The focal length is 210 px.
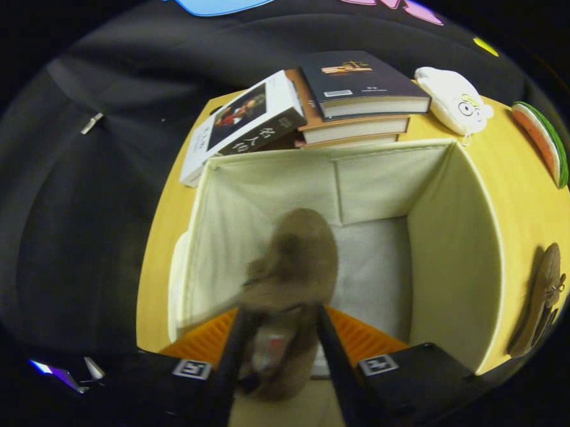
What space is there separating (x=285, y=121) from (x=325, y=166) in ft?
0.517

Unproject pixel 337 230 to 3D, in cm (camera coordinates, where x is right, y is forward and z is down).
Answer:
(6.8, 26.7, 2.5)

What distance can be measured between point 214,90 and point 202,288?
0.708 metres

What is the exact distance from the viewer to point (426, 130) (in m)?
0.305

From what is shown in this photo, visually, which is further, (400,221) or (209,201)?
(400,221)

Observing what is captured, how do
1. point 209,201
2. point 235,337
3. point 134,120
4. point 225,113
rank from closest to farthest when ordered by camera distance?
point 235,337 → point 209,201 → point 225,113 → point 134,120

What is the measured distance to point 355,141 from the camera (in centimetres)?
29.8

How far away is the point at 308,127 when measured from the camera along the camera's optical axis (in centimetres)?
26.8

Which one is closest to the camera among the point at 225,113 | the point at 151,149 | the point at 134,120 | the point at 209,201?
the point at 209,201

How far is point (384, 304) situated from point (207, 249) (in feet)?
0.700

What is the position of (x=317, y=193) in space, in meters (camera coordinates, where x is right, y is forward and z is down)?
(0.029, 0.187, -0.020)

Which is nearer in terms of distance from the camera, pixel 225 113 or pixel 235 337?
pixel 235 337

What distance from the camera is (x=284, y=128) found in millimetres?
277

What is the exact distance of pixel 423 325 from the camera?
0.155 metres

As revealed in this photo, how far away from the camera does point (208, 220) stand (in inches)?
5.59

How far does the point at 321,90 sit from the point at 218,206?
0.231 metres

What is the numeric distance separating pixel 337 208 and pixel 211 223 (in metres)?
0.129

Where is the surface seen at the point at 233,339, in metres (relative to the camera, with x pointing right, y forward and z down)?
(-0.026, 0.087, 0.073)

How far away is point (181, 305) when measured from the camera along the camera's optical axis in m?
0.104

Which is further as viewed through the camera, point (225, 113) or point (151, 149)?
point (151, 149)

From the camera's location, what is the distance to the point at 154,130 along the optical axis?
0.648 metres

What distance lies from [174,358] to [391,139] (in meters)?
0.380

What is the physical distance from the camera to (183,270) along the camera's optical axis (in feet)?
0.373
